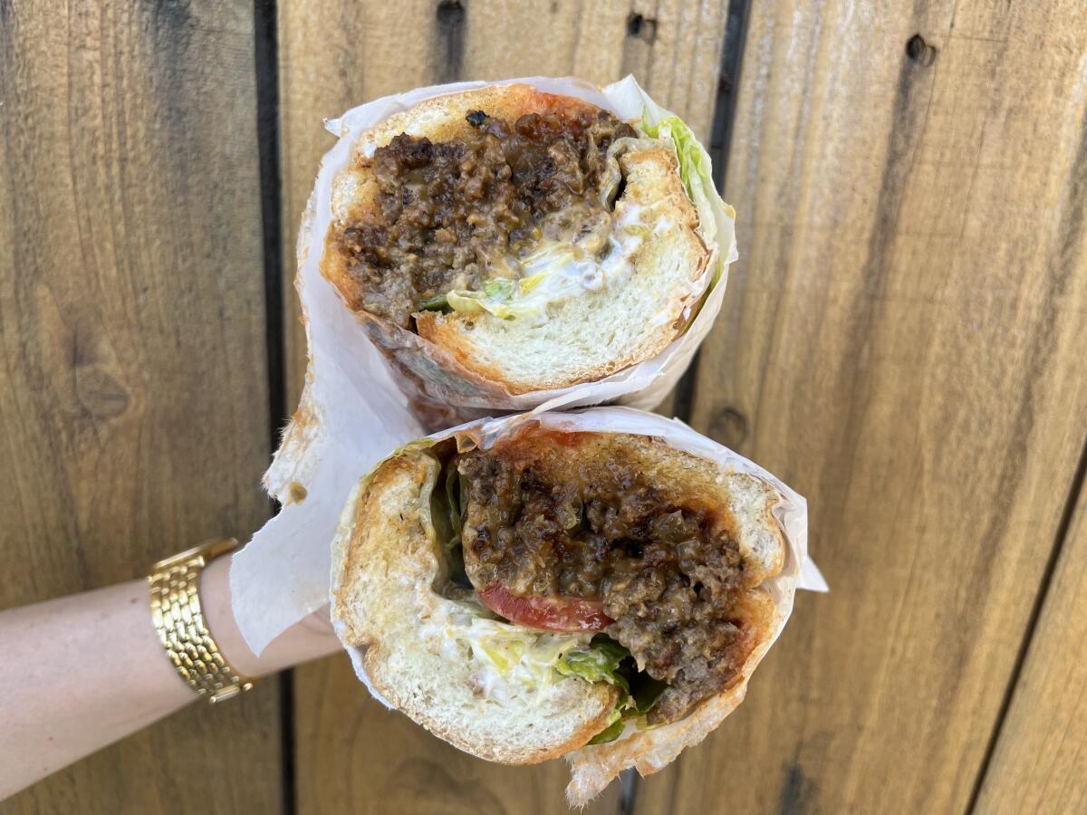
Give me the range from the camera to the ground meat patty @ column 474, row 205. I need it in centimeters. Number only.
19.0
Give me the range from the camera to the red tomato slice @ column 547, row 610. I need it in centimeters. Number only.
18.8
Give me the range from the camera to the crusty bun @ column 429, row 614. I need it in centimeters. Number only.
18.7
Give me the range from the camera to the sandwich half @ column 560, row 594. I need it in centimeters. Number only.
18.9
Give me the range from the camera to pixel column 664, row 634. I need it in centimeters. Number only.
18.7
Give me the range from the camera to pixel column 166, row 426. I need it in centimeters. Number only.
27.1
